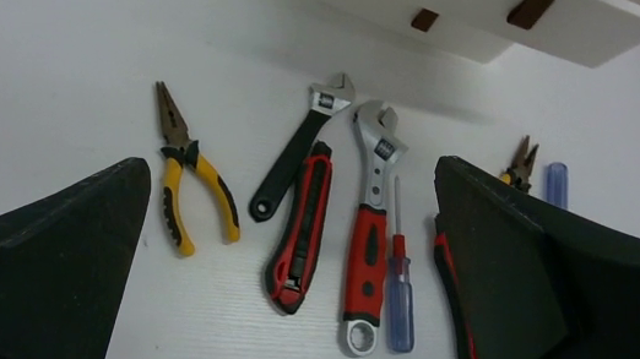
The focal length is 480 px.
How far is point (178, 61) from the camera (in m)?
0.467
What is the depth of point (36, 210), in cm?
10.1
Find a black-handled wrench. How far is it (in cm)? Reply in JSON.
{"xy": [335, 96], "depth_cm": 50.5}
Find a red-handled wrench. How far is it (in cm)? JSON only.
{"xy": [375, 123], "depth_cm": 50.5}
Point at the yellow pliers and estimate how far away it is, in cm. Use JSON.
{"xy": [182, 151], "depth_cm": 42.1}
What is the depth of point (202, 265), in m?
0.394
